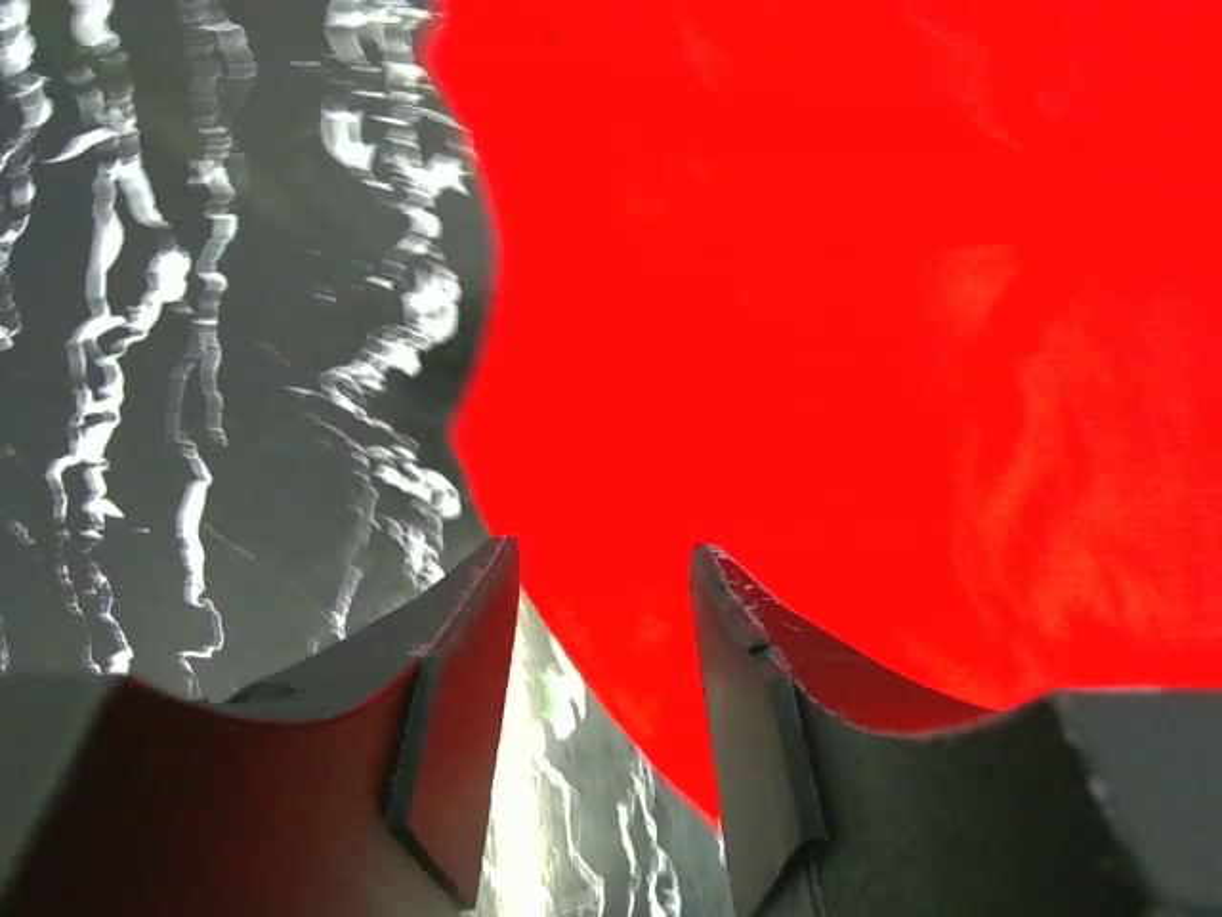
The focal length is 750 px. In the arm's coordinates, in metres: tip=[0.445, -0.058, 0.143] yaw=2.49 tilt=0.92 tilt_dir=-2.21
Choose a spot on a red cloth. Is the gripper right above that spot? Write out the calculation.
Red cloth: pixel (860, 304)
Going straight down, the gripper lands at: (615, 535)
Error right in the image ≈ 0.089 m
Error up in the image ≈ 0.086 m
Image right, in the arm's axes = (cos(yaw), sin(yaw)) = (cos(2.49), sin(2.49)) = (-0.795, 0.606)
Image up, in the arm's axes = (-sin(yaw), cos(yaw)) = (-0.606, -0.795)
Move = error right × image right + error up × image up = 0.089 × (-0.795, 0.606) + 0.086 × (-0.606, -0.795) = (-0.123, -0.014) m
Goal = tip + move = (0.445, -0.058) + (-0.123, -0.014) = (0.322, -0.072) m
Length of the move = √((-0.123)² + (-0.014)²) = 0.124 m
Lined up (within 0.02 m)? 0.124 ≥ 0.02, so no
